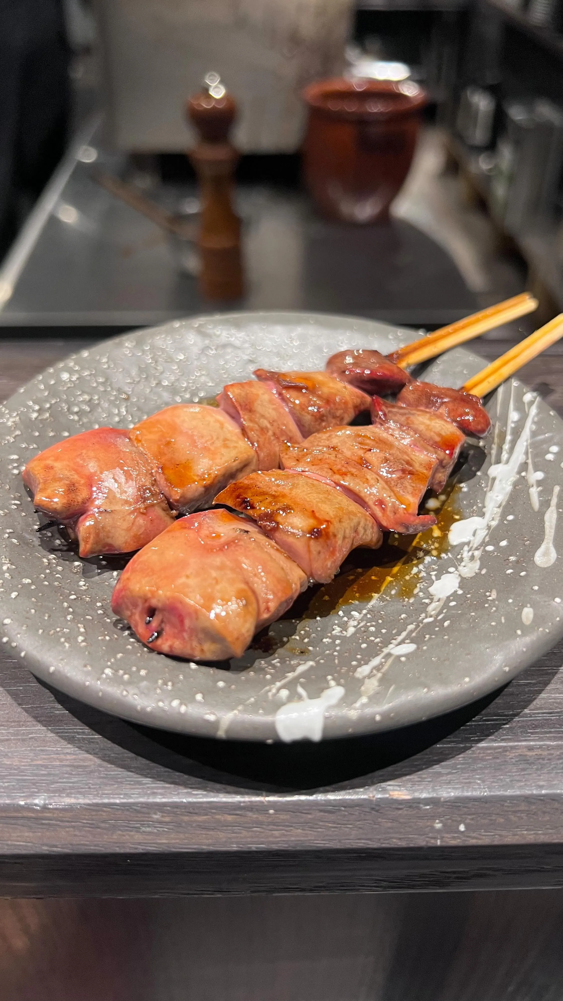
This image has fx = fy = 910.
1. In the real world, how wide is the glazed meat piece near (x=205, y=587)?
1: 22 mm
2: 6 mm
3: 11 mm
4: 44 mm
4
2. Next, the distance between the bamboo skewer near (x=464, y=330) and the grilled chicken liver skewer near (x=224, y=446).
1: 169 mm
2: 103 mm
2
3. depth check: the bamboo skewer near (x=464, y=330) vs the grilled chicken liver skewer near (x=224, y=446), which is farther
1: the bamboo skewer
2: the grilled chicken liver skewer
1
